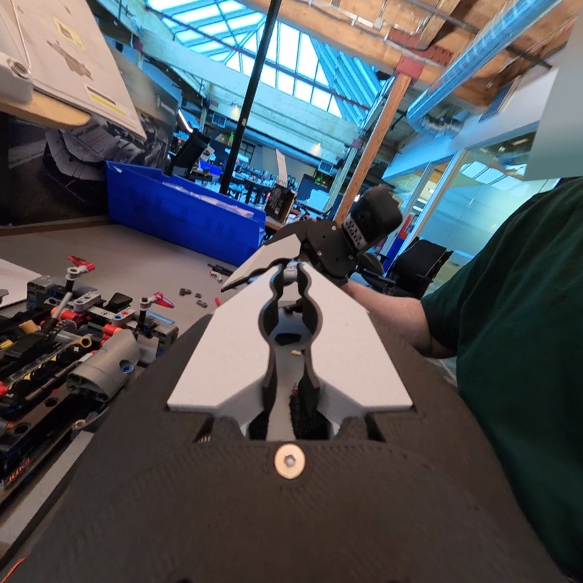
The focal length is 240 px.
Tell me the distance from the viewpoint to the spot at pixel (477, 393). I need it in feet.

0.9 feet.

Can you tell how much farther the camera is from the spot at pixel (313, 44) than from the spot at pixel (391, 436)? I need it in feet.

15.8 feet.

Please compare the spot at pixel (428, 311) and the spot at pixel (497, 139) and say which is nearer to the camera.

The spot at pixel (428, 311).

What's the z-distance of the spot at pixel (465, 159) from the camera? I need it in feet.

12.1 feet.

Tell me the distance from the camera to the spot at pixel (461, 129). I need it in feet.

13.1 feet.

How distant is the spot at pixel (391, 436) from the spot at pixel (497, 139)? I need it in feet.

14.4 feet.

